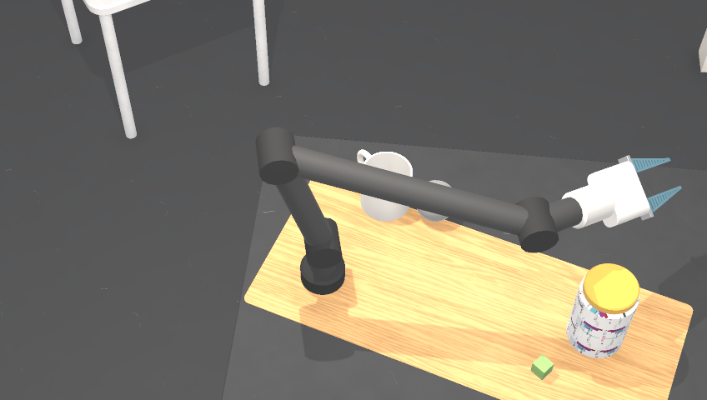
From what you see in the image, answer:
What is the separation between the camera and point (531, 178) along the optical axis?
6.285 feet

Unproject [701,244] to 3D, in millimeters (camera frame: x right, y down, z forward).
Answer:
(559, 72, 1840)

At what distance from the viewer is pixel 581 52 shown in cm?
312.9

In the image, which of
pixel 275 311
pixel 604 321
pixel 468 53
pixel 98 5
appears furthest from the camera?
pixel 468 53

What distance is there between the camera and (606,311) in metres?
1.608

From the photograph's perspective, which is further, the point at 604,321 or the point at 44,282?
the point at 44,282

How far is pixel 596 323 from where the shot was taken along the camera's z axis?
1.635m

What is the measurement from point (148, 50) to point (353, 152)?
1.334 m

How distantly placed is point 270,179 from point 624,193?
507mm

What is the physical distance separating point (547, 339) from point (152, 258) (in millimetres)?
1243

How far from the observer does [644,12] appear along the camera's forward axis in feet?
10.588

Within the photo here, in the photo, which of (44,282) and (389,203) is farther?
(44,282)

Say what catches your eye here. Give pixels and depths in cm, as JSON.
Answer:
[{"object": "jar", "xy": [603, 310], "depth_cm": 160.9}]

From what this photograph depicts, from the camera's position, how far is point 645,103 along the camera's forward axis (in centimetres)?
302.1

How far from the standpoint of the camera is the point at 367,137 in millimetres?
2940

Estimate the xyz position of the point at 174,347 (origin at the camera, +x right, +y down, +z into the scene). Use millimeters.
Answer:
(-400, 329, 2566)

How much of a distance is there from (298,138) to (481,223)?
508 millimetres

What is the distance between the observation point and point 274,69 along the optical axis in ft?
10.091
